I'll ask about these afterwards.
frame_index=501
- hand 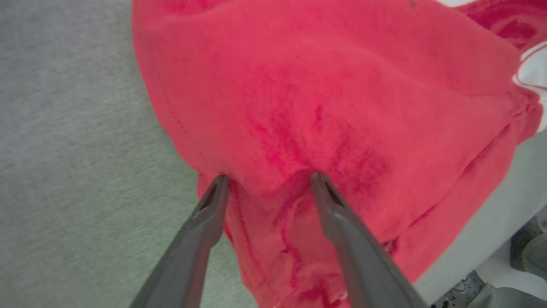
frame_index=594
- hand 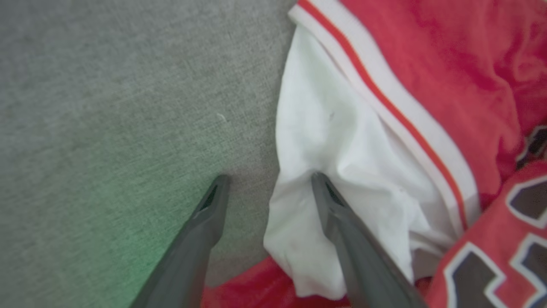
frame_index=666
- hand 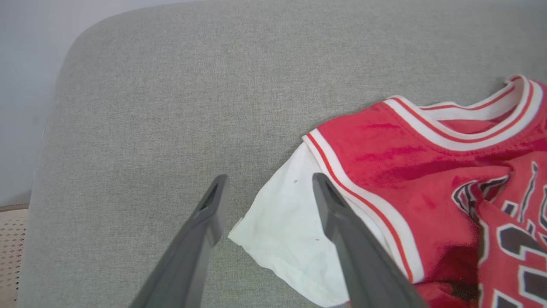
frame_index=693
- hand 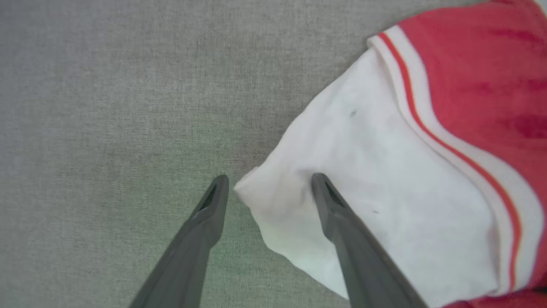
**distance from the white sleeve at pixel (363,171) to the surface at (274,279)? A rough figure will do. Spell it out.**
Eighty-three millimetres

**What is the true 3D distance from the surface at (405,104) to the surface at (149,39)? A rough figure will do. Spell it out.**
One hundred fifty-six millimetres

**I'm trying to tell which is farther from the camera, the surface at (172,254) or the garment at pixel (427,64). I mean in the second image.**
The garment at pixel (427,64)

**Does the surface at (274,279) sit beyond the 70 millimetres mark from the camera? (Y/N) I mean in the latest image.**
Y

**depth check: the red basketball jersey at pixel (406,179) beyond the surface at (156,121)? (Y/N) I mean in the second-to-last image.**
N

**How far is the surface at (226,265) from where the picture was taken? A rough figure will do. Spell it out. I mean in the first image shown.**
One hundred forty-one millimetres

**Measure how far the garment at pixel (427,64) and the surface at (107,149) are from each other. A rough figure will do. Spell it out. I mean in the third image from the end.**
One hundred sixty millimetres

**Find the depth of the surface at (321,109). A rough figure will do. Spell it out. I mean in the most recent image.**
One hundred twelve millimetres

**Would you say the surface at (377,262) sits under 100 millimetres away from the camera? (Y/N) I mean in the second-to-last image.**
Y

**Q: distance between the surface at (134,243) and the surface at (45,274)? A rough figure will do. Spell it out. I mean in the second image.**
Forty millimetres

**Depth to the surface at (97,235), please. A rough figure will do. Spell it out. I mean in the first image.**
One hundred twenty-one millimetres

